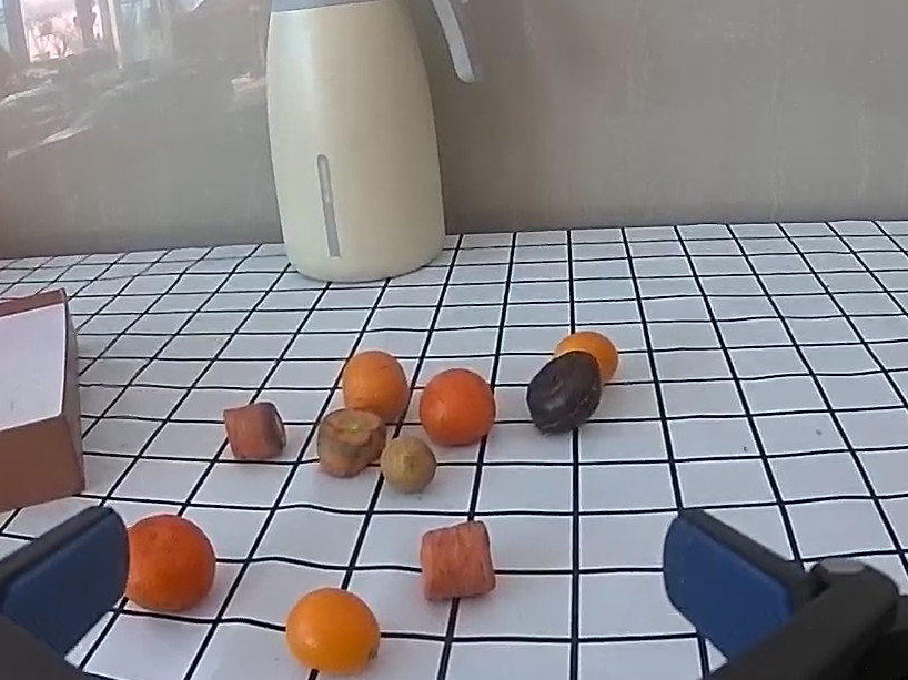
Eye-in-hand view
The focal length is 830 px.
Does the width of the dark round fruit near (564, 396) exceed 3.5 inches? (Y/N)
N

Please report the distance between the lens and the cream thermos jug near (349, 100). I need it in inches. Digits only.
23

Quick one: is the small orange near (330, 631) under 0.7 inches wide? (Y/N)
N

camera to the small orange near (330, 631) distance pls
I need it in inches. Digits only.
11

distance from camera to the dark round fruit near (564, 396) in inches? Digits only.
16

